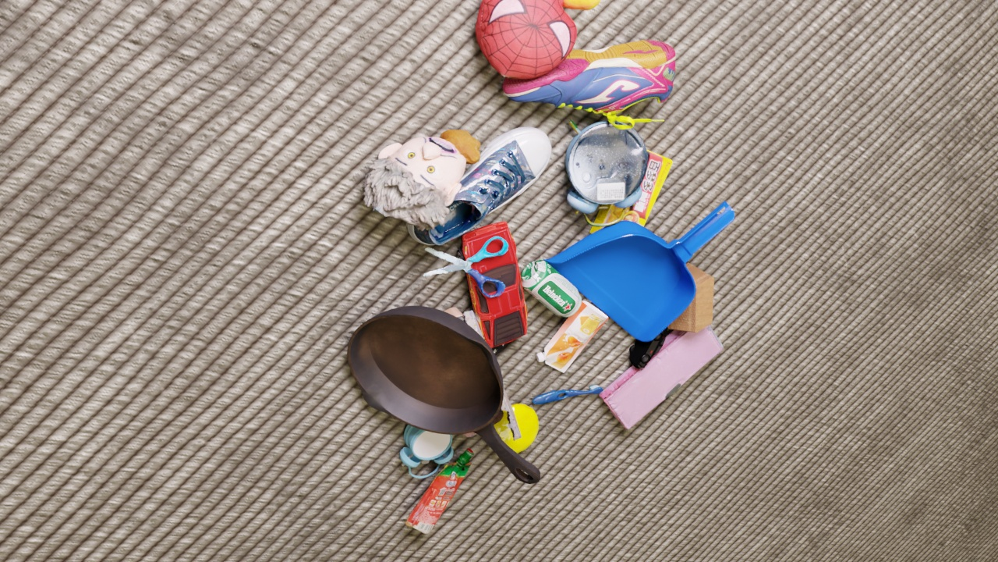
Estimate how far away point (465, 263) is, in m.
0.993
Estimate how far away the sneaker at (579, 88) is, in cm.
96.7
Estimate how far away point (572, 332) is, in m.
1.145
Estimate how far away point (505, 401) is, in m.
1.026
